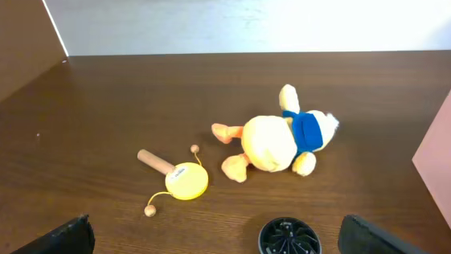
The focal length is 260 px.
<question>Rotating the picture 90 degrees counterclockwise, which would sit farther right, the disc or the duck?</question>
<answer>The disc.</answer>
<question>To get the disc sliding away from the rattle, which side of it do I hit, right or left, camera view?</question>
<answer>Left.</answer>
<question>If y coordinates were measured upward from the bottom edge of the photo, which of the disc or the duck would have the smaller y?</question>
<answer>The disc.</answer>
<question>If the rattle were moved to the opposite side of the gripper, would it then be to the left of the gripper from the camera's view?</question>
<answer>No.</answer>
